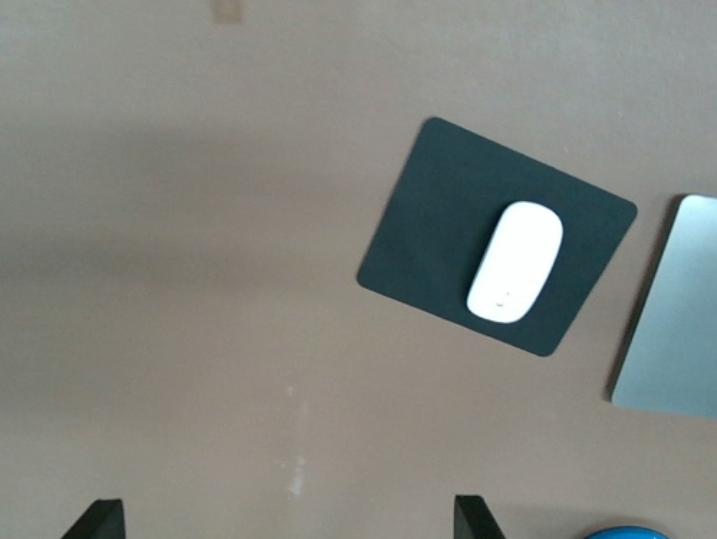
What's the spatial distance between the spot at (269, 498) and the spot at (240, 354)? (Unit: inches) Leave out the unit.
7.0
What's the spatial distance between the spot at (58, 324) and the spot at (69, 433)? (Unit: inches) Leave out the unit.
5.0
What's the spatial distance between the spot at (426, 229) and the spot at (430, 65)? (Unit: inches) Leave out the unit.
5.4
I'm trying to figure out if the spot at (430, 65) or the spot at (486, 522) is closer to the camera. Which?
spot at (486, 522)
Give me the range from the camera to the spot at (69, 433). (Unit: inches) Leave out the unit.
22.3
Please report the distance between the lens and the spot at (240, 354). (Unit: inches) Leave out the unit.
21.2
What distance is the spot at (426, 229) from the camera at? (Unit: inches) Leave out the unit.
19.8
